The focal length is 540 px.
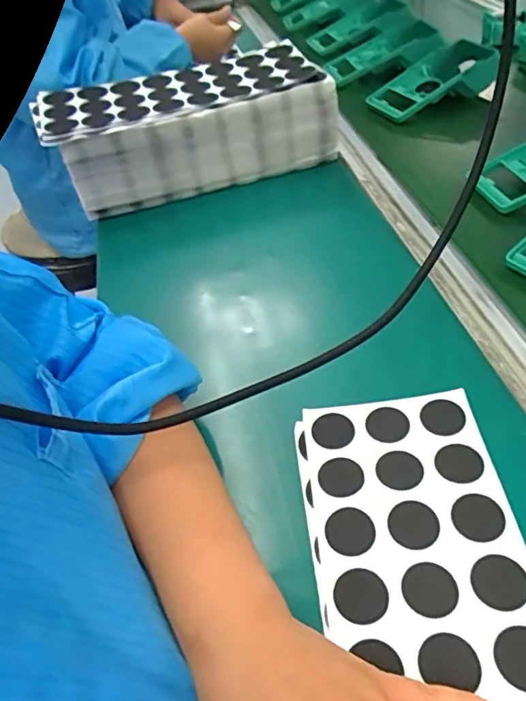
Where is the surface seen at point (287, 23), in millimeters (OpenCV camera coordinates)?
(51, -666, 1106)

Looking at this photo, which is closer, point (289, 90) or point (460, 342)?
point (460, 342)

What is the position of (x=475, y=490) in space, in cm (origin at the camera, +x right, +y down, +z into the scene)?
(13.1, 8.6, 33.4)

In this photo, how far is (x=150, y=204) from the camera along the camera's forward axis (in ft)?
2.029

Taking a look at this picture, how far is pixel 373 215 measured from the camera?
1.889 feet

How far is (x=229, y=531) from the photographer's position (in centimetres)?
28.7

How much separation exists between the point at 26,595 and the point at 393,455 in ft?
0.756

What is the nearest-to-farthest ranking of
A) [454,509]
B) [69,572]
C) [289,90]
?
[69,572] < [454,509] < [289,90]

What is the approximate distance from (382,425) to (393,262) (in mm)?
204

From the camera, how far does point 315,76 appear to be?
59.2cm

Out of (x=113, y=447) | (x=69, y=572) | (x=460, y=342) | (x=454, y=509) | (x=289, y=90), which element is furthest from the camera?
(x=289, y=90)

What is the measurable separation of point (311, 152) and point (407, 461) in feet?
1.368

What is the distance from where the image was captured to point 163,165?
0.589 metres

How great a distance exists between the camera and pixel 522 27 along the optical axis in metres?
0.887

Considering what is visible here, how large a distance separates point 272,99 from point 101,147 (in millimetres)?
188

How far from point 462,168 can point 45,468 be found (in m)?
0.584

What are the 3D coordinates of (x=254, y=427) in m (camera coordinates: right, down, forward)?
(-0.006, 0.054, 0.384)

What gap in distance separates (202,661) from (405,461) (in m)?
0.175

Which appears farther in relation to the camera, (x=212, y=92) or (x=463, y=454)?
(x=212, y=92)

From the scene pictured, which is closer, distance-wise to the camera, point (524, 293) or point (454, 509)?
point (454, 509)

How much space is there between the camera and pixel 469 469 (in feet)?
1.132

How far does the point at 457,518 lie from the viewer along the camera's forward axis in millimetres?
325

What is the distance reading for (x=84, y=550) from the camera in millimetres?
242
